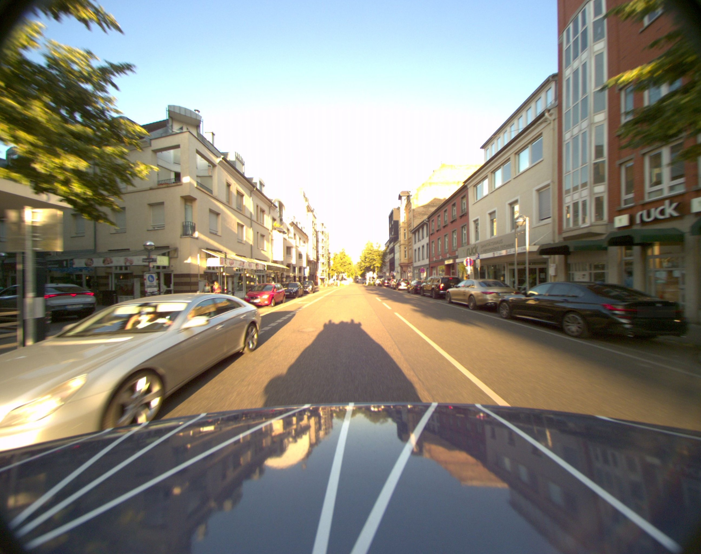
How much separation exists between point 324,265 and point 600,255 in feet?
229

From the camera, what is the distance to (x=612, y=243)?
8.45 m

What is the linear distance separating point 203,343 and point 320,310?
941 cm

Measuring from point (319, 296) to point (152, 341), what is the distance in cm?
2003

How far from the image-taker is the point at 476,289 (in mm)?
11545

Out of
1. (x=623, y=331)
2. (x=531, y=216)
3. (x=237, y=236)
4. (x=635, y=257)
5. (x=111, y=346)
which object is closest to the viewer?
(x=111, y=346)

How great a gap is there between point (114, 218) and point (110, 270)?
15.3m

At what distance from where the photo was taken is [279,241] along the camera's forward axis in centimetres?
3012

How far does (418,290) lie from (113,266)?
22689 millimetres

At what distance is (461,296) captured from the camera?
13098 millimetres

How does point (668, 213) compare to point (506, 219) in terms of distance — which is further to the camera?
point (506, 219)

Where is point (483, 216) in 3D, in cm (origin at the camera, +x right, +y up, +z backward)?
(1034, 501, -1940)

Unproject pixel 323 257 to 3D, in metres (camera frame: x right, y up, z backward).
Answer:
(-7.87, 6.21, -68.37)

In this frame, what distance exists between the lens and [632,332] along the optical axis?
5.28 metres

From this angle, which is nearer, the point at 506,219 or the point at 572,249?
the point at 572,249

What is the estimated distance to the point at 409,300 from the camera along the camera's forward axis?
18.2 metres

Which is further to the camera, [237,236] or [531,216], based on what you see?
[237,236]

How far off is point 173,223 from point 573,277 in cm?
2170

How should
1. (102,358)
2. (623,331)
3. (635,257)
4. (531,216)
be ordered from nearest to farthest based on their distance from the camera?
(102,358) → (623,331) → (635,257) → (531,216)

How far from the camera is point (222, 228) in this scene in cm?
1815

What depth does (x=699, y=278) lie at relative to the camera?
7.22 metres

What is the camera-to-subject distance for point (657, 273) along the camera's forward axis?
27.3ft

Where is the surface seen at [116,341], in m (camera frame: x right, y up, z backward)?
(-3.76, -0.98, -3.93)
